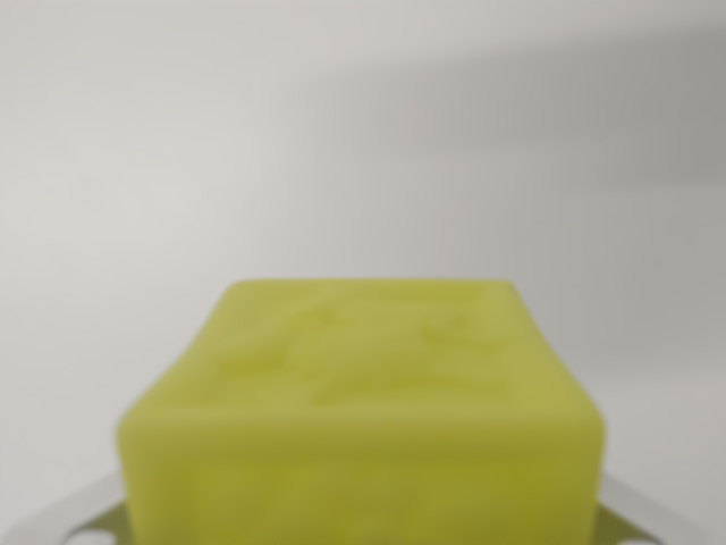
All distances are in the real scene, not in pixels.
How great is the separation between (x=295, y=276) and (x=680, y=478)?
0.27m

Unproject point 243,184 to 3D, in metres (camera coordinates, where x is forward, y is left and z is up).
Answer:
(0.313, 0.070, 0.049)

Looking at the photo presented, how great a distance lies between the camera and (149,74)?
0.30 m

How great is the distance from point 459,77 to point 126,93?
0.17 meters

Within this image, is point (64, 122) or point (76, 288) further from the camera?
point (76, 288)

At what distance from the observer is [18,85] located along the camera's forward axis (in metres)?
0.30

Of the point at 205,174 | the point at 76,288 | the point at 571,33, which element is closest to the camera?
the point at 571,33

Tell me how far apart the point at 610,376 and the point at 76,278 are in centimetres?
31.5

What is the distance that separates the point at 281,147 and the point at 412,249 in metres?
0.09

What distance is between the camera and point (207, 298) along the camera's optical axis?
0.33 m

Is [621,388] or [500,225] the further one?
[621,388]

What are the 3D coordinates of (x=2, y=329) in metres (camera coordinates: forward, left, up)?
(0.339, 0.216, -0.033)

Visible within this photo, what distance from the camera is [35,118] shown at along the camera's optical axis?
0.30 meters

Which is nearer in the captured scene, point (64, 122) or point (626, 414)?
point (64, 122)

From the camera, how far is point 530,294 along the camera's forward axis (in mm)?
329

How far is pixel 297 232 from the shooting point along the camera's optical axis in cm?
32.0

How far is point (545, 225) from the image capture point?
1.042 ft

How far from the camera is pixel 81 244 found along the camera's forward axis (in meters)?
0.32

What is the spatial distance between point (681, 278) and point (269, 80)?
0.25 meters

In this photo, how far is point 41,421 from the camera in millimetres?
357

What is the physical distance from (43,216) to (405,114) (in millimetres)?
206

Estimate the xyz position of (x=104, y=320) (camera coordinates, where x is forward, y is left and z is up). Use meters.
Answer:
(0.337, 0.156, -0.027)

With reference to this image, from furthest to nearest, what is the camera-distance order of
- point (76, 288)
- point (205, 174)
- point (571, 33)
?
point (76, 288)
point (205, 174)
point (571, 33)
